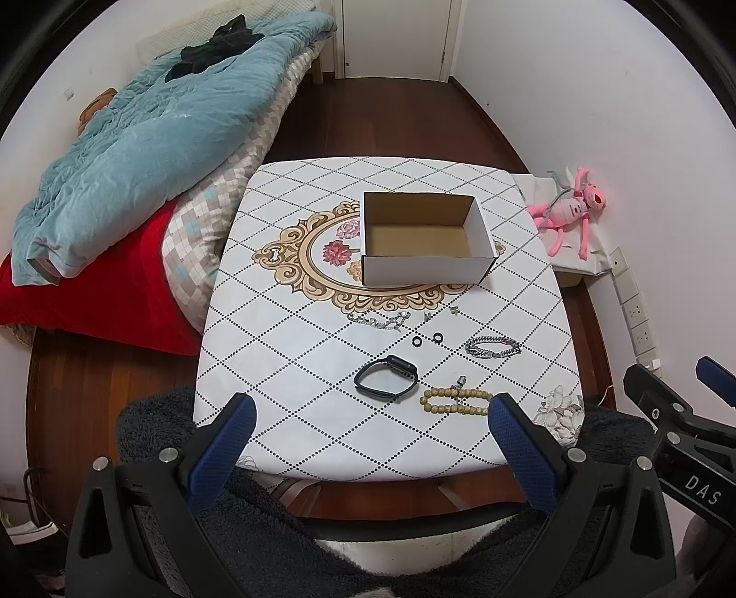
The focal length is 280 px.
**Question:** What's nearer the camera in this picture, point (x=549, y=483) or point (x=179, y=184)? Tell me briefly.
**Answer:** Comparing point (x=549, y=483) and point (x=179, y=184), the smaller distance from the camera belongs to point (x=549, y=483).

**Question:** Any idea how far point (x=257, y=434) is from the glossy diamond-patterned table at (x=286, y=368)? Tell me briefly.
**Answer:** Straight-line distance, point (x=257, y=434) to the glossy diamond-patterned table at (x=286, y=368): 95 mm.

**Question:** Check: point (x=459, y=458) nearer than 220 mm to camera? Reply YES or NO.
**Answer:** NO.

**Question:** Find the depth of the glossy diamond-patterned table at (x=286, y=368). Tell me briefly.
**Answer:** The depth of the glossy diamond-patterned table at (x=286, y=368) is 347 mm.

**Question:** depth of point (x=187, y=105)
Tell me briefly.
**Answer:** The estimated depth of point (x=187, y=105) from the camera is 396 mm.

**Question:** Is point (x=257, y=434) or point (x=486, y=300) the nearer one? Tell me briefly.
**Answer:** Checking point (x=257, y=434) against point (x=486, y=300), the one with less depth is point (x=257, y=434).

